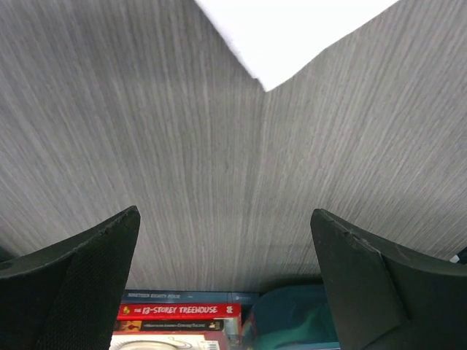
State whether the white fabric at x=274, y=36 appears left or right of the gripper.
Right
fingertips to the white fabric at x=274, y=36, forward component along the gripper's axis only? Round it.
6cm
